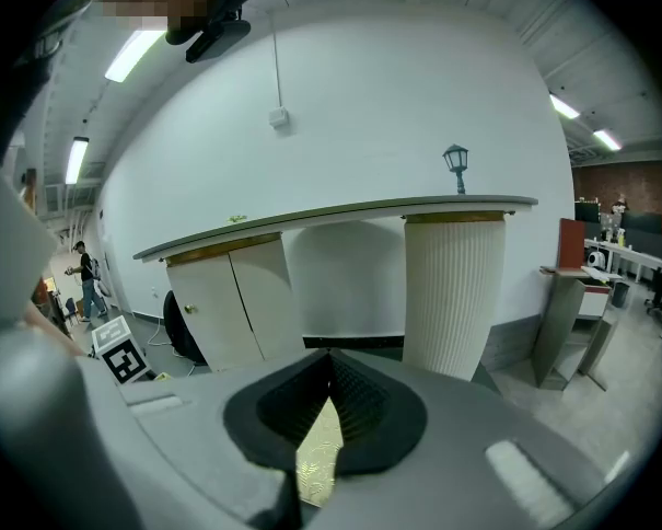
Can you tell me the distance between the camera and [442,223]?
312 mm

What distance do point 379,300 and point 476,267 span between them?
55.7cm

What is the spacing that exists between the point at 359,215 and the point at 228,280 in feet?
1.072

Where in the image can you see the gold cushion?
(320,452)

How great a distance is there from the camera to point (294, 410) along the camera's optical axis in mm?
69

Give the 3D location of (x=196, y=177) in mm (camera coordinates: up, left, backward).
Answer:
(555, 847, -800)

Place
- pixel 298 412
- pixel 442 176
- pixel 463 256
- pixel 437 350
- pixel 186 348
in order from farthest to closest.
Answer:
1. pixel 186 348
2. pixel 442 176
3. pixel 437 350
4. pixel 463 256
5. pixel 298 412

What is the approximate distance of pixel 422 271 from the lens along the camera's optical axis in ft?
1.255

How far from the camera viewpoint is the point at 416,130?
582 millimetres

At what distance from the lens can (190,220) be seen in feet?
2.887

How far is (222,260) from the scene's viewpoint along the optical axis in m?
0.341

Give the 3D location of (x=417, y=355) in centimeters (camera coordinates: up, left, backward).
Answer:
(-28.4, -27.4, -44.8)

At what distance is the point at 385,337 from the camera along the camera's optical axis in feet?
2.805

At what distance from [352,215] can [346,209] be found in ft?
0.054

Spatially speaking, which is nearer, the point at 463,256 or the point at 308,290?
the point at 463,256

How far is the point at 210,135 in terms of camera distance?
71.4 centimetres

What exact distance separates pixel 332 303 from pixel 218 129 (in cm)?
122.3

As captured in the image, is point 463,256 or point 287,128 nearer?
point 463,256
